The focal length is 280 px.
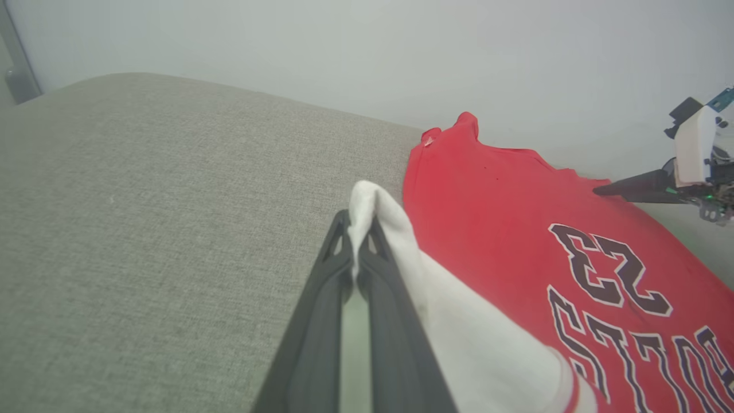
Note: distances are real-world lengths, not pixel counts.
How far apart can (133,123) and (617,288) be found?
442mm

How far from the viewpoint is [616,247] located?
0.26 meters

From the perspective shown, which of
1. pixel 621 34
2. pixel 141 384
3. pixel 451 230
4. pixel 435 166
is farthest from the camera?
pixel 621 34

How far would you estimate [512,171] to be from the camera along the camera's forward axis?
1.075ft

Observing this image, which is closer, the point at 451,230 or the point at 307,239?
the point at 307,239

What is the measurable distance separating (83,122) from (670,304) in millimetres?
532

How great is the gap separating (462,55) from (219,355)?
0.54m

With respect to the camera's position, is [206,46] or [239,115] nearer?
[239,115]

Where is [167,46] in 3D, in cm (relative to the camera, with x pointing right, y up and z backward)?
(-35.5, 27.3, -49.5)

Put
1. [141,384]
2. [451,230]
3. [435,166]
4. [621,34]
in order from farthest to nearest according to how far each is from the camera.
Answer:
[621,34] → [435,166] → [451,230] → [141,384]

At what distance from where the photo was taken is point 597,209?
12.34 inches

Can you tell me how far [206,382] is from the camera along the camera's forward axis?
12.1 centimetres

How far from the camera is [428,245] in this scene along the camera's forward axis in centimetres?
20.3

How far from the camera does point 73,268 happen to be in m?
0.14

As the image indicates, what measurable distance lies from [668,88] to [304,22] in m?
0.69

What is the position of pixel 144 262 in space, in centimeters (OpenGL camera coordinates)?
(-12.3, -3.6, -15.4)

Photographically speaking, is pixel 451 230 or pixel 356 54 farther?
pixel 356 54

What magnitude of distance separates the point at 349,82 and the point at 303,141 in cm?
28.4

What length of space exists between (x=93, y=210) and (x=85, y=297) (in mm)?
64

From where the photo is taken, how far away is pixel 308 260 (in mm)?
177

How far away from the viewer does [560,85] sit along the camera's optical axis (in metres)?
0.51

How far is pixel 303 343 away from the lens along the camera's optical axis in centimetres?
5.6

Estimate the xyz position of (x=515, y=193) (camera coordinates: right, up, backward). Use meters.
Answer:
(0.157, 0.004, -0.290)
